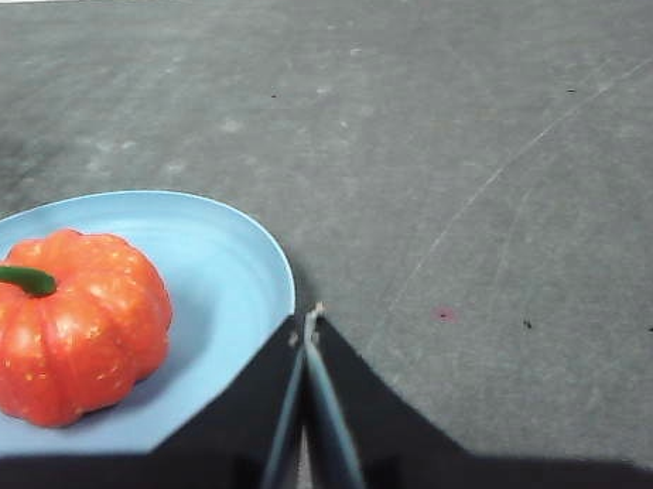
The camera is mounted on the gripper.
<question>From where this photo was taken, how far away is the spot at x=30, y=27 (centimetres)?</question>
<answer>69.3</answer>
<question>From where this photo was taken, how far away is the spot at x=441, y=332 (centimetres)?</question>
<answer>29.2</answer>
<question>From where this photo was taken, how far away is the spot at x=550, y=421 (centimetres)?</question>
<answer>25.3</answer>
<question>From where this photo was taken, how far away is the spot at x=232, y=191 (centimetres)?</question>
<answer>39.7</answer>
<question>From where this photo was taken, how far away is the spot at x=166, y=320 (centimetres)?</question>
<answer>27.3</answer>
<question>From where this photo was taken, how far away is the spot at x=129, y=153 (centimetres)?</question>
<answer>44.5</answer>
